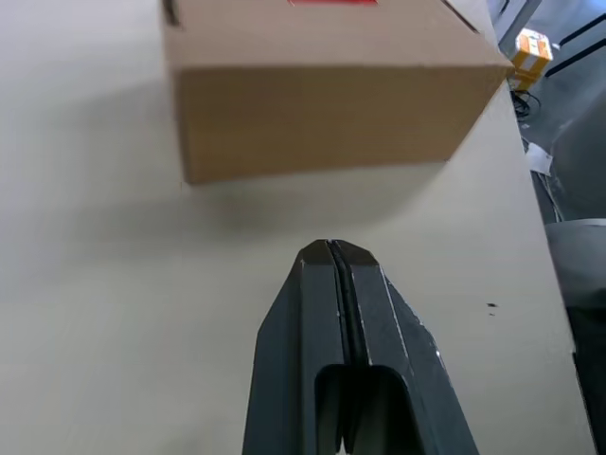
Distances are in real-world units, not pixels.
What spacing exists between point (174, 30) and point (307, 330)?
13.1cm

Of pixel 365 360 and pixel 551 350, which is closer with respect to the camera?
pixel 365 360

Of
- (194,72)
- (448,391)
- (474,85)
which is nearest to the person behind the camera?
(448,391)

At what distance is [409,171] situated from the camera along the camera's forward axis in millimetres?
211

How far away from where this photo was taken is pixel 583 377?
0.516 ft

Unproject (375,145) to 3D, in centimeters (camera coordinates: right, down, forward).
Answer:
(3.8, -4.3, 19.2)

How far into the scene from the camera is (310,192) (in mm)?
189

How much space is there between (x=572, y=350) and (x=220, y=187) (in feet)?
0.578

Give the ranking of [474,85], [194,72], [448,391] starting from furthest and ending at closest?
[474,85] > [194,72] > [448,391]

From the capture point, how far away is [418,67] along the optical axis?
158mm

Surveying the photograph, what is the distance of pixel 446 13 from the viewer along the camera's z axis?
0.194 m

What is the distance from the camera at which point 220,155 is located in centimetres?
16.7

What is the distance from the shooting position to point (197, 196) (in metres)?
0.177

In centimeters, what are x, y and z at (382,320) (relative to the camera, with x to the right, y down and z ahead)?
(1.4, 1.6, 6.4)

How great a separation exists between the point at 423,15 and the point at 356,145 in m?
0.075

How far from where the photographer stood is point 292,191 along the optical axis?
0.188 m

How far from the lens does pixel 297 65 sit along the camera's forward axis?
0.461ft

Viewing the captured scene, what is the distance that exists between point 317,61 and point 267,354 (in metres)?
0.120

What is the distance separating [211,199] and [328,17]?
3.92 inches

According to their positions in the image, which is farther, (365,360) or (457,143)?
(457,143)

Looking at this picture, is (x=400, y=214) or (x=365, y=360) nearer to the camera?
(x=365, y=360)

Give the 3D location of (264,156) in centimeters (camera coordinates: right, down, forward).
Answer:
(-1.8, -3.3, 17.5)

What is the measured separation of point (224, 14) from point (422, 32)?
9.2 centimetres
